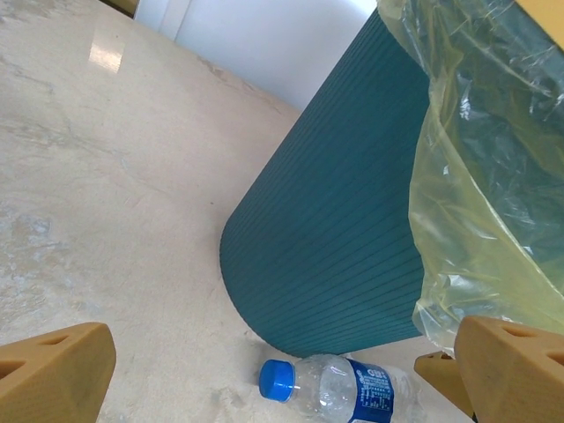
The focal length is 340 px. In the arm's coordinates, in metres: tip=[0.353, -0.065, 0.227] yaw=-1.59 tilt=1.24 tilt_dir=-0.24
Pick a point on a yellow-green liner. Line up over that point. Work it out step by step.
Yellow-green liner: at (476, 203)
Going straight down, the gripper lands: below the picture
Error right in the picture ≈ 0.073 m
Error up in the picture ≈ 0.058 m
Picture right, in the arm's axes = (cos(yaw), sin(yaw)) = (cos(-1.59), sin(-1.59)) = (-0.019, -1.000)
Picture up, in the arm's axes = (-sin(yaw), cos(yaw)) = (1.000, -0.019)
Move = error right × picture right + error up × picture up = 0.073 × (-0.019, -1.000) + 0.058 × (1.000, -0.019) = (0.057, -0.074) m
Target = tip + move = (0.353, -0.065) + (0.057, -0.074) = (0.410, -0.139) m
Distance to move = √(0.057² + (-0.074)²) = 0.093 m
Lined up before the move (within 0.02 m)? 0.093 ≥ 0.02, so no
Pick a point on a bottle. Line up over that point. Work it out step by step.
Bottle: at (339, 392)
Going straight down, the gripper lands: below the picture
Error right in the picture ≈ 0.158 m
Error up in the picture ≈ 0.035 m
Picture right, in the arm's axes = (cos(yaw), sin(yaw)) = (cos(-1.59), sin(-1.59)) = (-0.019, -1.000)
Picture up, in the arm's axes = (-sin(yaw), cos(yaw)) = (1.000, -0.019)
Move = error right × picture right + error up × picture up = 0.158 × (-0.019, -1.000) + 0.035 × (1.000, -0.019) = (0.032, -0.159) m
Target = tip + move = (0.353, -0.065) + (0.032, -0.159) = (0.385, -0.224) m
Distance to move = √(0.032² + (-0.159)²) = 0.162 m
Lined up before the move (within 0.02 m)? 0.162 ≥ 0.02, so no
